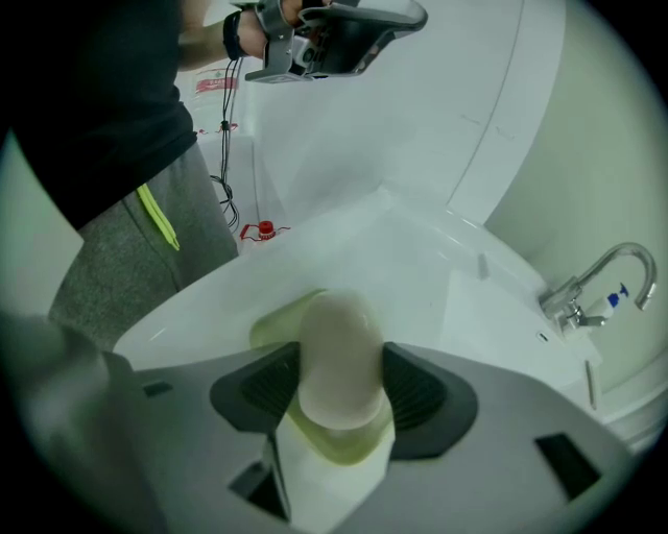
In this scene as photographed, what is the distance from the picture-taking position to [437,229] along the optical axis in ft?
1.048

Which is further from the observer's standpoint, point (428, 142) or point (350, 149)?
point (350, 149)

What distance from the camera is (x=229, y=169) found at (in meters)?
0.631

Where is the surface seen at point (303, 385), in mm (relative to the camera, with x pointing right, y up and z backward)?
(-23, -83, -90)

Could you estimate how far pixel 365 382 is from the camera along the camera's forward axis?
8.8 centimetres

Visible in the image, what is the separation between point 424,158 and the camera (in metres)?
0.289

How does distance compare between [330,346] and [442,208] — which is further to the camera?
[442,208]

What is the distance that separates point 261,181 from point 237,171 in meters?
0.145

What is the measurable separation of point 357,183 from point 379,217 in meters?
0.174

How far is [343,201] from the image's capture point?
48.5 centimetres

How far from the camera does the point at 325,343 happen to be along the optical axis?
3.73 inches

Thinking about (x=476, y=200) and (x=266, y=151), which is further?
(x=266, y=151)

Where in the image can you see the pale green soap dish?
(272, 324)

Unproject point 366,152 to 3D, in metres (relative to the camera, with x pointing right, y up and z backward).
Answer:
(0.079, 0.295, -0.364)

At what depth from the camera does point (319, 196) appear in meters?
0.535

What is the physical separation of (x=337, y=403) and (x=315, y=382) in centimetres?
2.1

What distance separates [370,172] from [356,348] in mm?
429

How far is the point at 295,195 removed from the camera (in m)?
0.610
